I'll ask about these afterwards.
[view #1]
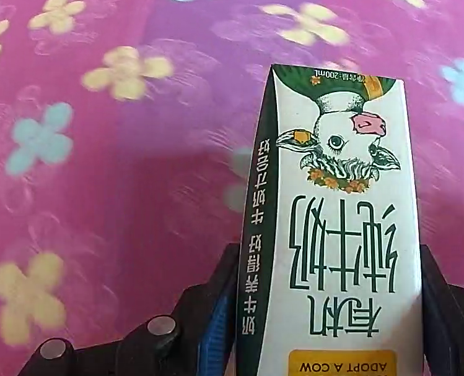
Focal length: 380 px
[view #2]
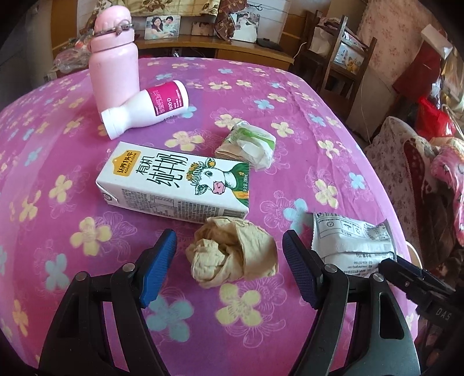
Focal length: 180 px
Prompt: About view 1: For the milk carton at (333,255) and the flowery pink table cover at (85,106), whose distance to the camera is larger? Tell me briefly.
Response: The flowery pink table cover sits farther back.

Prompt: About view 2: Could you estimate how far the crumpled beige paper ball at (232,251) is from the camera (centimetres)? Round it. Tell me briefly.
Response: The crumpled beige paper ball at (232,251) sits about 10cm away.

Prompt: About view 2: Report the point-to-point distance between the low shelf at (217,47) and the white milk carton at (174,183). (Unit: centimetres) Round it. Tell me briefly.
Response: Around 120cm.

